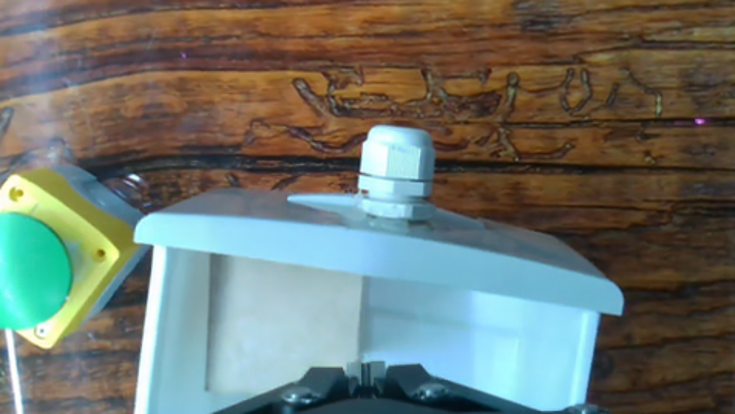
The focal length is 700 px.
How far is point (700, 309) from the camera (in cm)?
42.5
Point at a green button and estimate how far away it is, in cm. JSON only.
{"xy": [11, 264], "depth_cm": 34.4}
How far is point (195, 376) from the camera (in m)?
0.269
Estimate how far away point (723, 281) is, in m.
0.423
